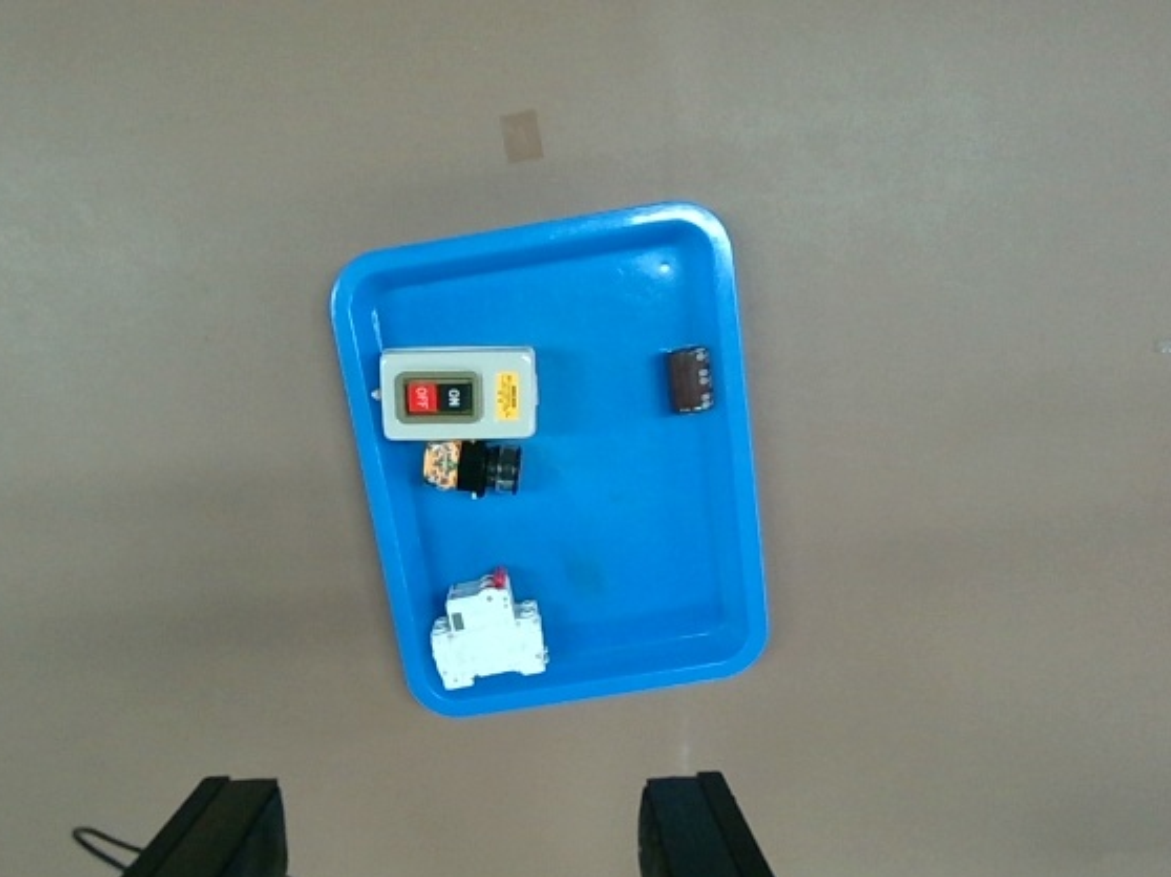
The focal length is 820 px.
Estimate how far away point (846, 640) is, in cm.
61.9
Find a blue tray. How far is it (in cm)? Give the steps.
Position in the image: (626, 533)
Opposite edges: (523, 227), (595, 696)
Apparent size = sqrt((595 - 523)**2 + (696 - 227)**2) = 474 px
Actual size ~ 33.1 cm
Distance = focal length * actual size / apparent size = 820 * 33.1 / 474 = 57.3 cm
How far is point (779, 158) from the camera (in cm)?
53.6
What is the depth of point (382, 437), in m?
0.554
